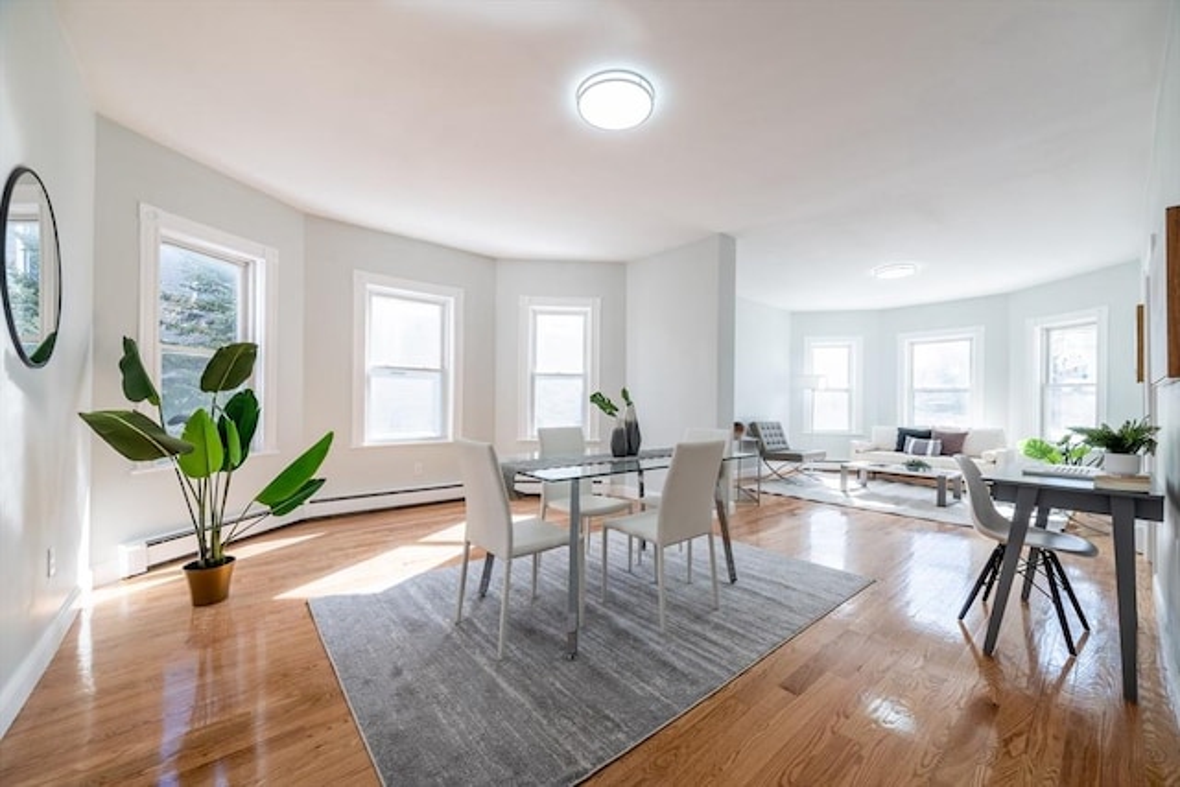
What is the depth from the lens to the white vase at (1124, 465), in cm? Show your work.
Edge pixels: (1102, 463), (1141, 465)
True size parallel to the image plane ≈ 17.5 cm
Size in pixels = √((1141 − 1102)² + (465 − 463)²) = 39 px
Focal length ≈ 470 px
Depth = focal length × true size / size in pixels = 470 × 17.5 / 39 = 210.9 cm
